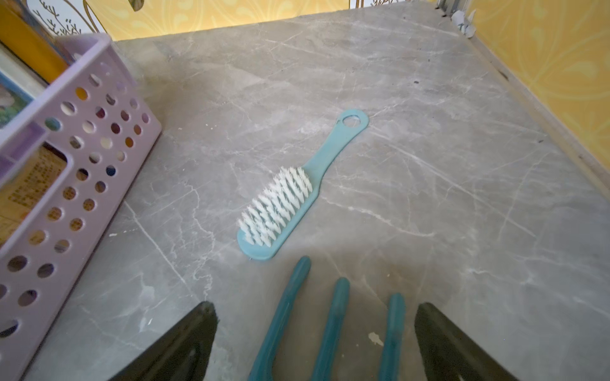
What is the separation between the fingertips and the basket at (66, 184) (millimetres)? Roughly is fine.
Answer: About 173 mm.
How far is the teal brush at (280, 208) displaced vertically from the end effector's aim, in the end effector frame (millimetres)? Roughly is fine.
Answer: 6 mm up.
How much distance separates the camera from the teal brush at (280, 208) (millimetres)? Roughly is fine.
Answer: About 159 mm.
